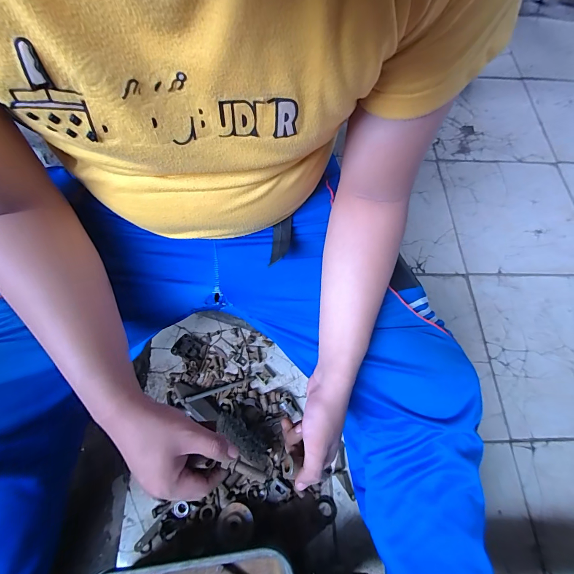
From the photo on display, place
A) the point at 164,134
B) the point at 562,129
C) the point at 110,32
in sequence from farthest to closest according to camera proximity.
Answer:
the point at 562,129 → the point at 164,134 → the point at 110,32

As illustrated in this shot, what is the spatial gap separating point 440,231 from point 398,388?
0.617 m

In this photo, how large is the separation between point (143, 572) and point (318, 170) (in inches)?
24.96

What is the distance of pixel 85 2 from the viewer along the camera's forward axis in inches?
6.83

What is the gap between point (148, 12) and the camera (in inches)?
6.99

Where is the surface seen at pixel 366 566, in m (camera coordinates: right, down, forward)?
(0.146, 0.511, 0.577)

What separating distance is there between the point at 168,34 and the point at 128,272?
30.2cm

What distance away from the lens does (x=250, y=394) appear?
2.231 ft

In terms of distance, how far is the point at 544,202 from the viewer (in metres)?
0.930

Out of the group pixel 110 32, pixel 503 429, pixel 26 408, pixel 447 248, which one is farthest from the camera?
pixel 447 248

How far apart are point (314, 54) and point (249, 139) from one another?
86 mm

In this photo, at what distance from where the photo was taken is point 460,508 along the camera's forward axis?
1.302 feet

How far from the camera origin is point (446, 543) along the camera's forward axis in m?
0.388

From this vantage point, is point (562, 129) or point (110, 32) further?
point (562, 129)

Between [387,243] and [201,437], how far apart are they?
1.001ft

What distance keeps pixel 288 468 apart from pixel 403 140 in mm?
383

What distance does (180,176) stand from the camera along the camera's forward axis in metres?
0.319

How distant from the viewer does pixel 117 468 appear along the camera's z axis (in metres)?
0.619

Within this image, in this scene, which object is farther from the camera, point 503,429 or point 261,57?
point 503,429

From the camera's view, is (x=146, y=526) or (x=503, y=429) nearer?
(x=146, y=526)

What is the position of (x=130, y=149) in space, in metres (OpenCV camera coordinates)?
(-0.127, -0.112, 0.257)

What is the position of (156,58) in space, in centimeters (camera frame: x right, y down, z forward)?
(-8.5, -14.9, 20.6)

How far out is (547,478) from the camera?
652 mm
